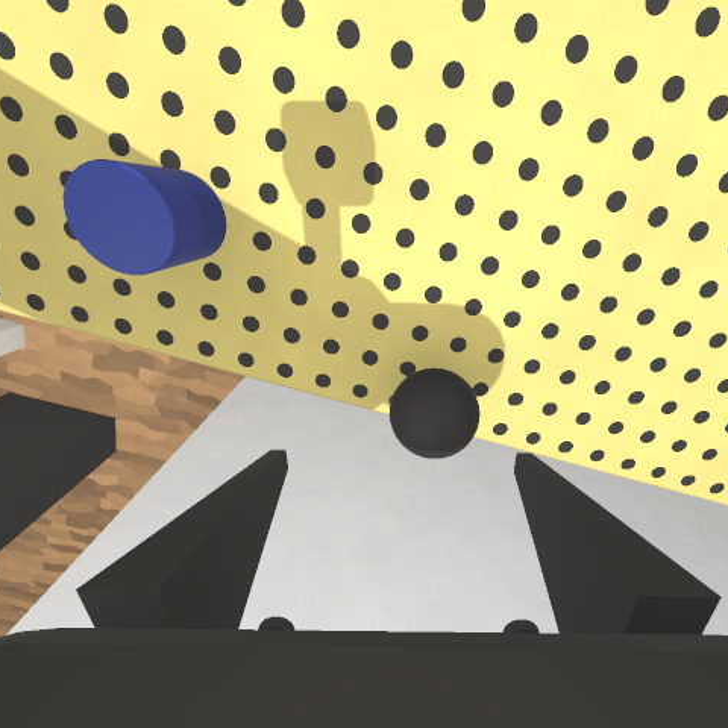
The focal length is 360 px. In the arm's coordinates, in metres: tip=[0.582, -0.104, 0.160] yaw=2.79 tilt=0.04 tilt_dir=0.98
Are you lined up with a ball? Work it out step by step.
Ball: pixel (434, 413)
Going straight down, the gripper lands at: (403, 361)
Error right in the picture ≈ 0.014 m
Error up in the picture ≈ -0.006 m
Picture right, in the arm's axes = (cos(yaw), sin(yaw)) = (cos(2.79), sin(2.79)) = (-0.939, 0.344)
Picture up, in the arm's axes = (-sin(yaw), cos(yaw)) = (-0.344, -0.939)
Move = error right × picture right + error up × picture up = 0.014 × (-0.939, 0.344) + (-0.006) × (-0.344, -0.939) = (-0.011, 0.010) m
New position = tip + move = (0.582, -0.104) + (-0.011, 0.010) = (0.571, -0.094) m
Length of the move = √((-0.011)² + 0.010²) = 0.015 m
Lined up (within 0.02 m)? 0.015 < 0.02, so yes
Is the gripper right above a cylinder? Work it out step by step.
Cylinder: pixel (143, 216)
Going straight down, the gripper lands at: (403, 361)
Error right in the picture ≈ -0.087 m
Error up in the picture ≈ 0.069 m
Picture right, in the arm's axes = (cos(yaw), sin(yaw)) = (cos(2.79), sin(2.79)) = (-0.939, 0.344)
Picture up, in the arm's axes = (-sin(yaw), cos(yaw)) = (-0.344, -0.939)
Move = error right × picture right + error up × picture up = -0.087 × (-0.939, 0.344) + 0.069 × (-0.344, -0.939) = (0.058, -0.095) m
New position = tip + move = (0.582, -0.104) + (0.058, -0.095) = (0.640, -0.199) m
Length of the move = √(0.058² + (-0.095)²) = 0.111 m
Lined up (within 0.02 m)? 0.111 ≥ 0.02, so no
